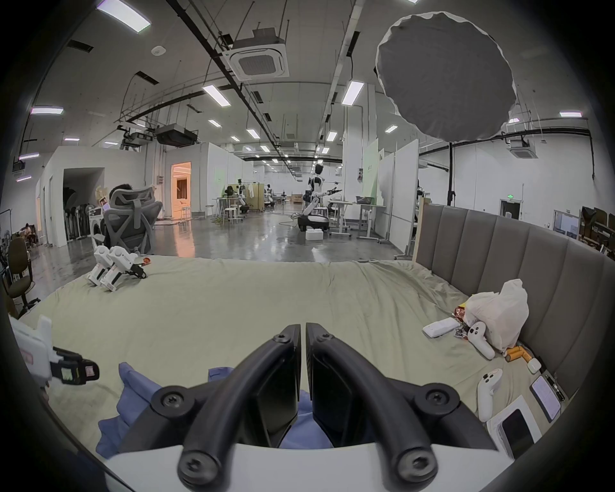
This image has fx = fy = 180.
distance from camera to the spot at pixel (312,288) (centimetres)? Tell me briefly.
Roughly 67.9 cm from the viewpoint.
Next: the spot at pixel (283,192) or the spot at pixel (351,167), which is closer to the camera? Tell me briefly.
The spot at pixel (351,167) is closest.
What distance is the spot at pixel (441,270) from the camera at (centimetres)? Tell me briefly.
The depth is 71.8 cm.
